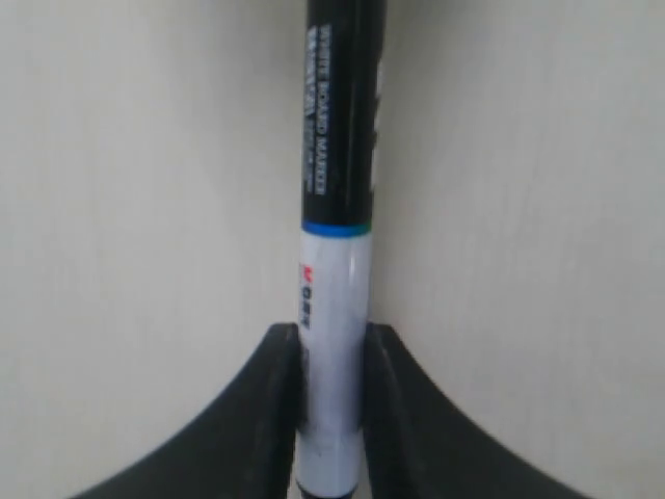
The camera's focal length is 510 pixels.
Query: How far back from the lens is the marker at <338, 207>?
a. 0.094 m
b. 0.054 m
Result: a
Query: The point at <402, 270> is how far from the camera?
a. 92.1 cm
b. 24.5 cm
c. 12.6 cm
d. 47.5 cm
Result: c
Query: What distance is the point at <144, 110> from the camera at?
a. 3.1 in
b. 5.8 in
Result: b
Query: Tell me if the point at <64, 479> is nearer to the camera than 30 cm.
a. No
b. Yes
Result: b
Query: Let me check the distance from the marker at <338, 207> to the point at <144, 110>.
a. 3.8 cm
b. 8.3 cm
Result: b
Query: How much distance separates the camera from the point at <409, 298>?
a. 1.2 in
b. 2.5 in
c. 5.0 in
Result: c
